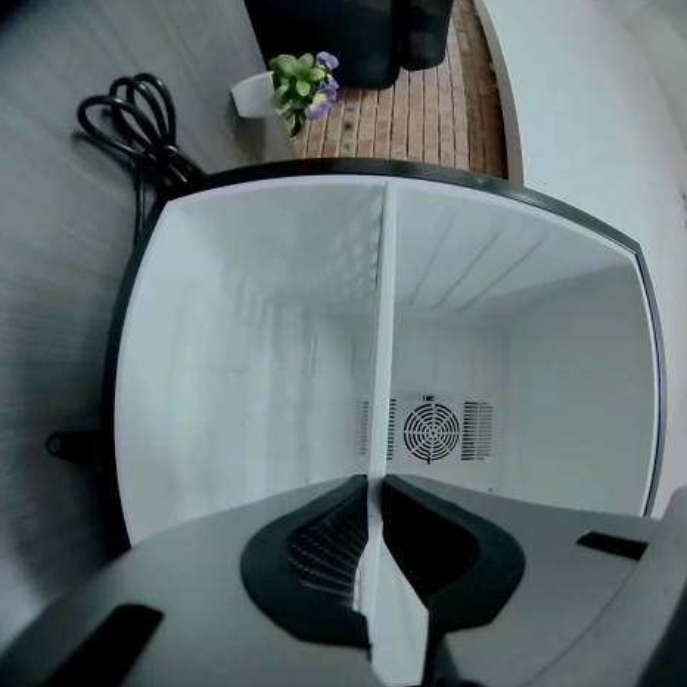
(1) Do you know how wide the round fan grille @ (431, 431) is?
Solution: 3.2 in
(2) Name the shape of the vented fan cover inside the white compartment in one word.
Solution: Round
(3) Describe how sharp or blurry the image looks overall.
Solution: The image is somewhat soft and blurry, with fine details smeared.
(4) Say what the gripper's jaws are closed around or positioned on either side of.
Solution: The gripper's jaws are on either side of a thin white divider panel.
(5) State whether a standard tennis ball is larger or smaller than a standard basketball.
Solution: A standard tennis ball is smaller than a standard basketball.
